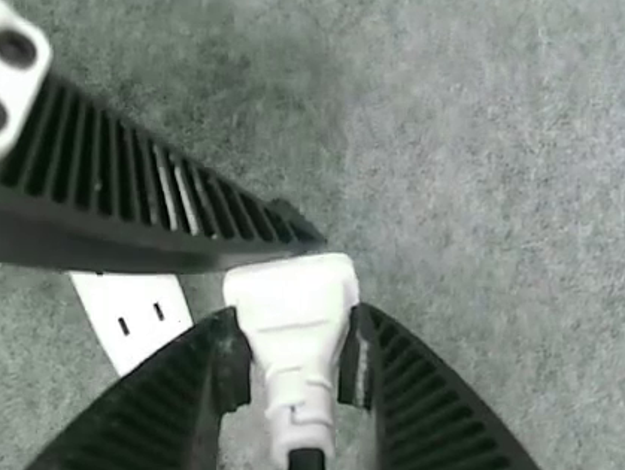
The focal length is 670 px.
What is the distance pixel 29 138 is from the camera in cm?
8.7

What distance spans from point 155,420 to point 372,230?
0.570 feet

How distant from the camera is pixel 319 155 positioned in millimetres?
251

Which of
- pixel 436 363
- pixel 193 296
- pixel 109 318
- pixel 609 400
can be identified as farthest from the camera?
pixel 609 400

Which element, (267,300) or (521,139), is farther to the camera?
(521,139)

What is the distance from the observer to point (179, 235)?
98mm

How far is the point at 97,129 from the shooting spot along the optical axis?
0.309 ft

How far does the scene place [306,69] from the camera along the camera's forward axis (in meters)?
0.245

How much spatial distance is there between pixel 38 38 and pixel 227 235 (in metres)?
0.039

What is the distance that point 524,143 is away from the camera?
0.903 ft

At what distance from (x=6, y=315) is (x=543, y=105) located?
218 millimetres

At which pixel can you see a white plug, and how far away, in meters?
[290, 302], 0.116 meters

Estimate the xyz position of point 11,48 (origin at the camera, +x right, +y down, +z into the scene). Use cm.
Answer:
(-3.7, -2.3, 8.3)

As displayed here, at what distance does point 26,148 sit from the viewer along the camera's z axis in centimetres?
8.6

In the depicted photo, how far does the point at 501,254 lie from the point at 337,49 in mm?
109

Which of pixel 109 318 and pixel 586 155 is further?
pixel 586 155

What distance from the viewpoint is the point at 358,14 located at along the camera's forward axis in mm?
247

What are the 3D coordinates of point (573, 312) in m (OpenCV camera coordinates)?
(0.115, 0.034, 0.293)
